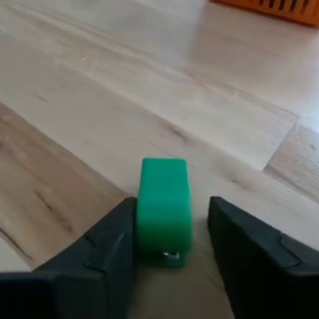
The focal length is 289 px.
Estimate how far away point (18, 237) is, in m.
0.10
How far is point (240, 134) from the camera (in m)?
0.13
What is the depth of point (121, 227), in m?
0.08
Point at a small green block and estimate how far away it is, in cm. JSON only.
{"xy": [164, 205], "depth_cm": 8.8}
